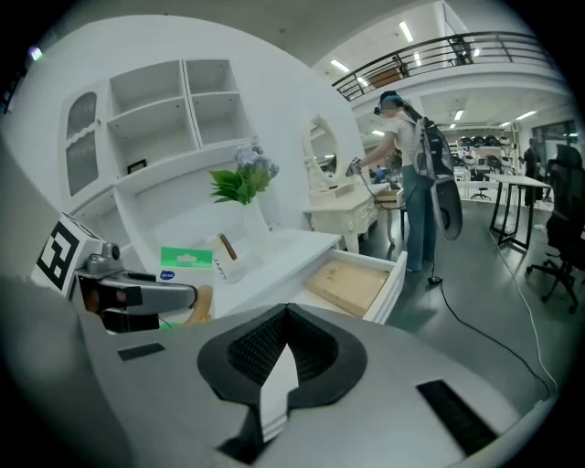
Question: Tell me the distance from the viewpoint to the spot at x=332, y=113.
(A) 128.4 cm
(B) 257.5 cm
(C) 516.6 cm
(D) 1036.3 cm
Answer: A

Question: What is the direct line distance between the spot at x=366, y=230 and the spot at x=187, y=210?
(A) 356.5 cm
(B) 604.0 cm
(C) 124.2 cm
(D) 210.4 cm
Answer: C

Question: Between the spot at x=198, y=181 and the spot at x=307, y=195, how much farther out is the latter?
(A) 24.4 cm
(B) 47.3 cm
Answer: B

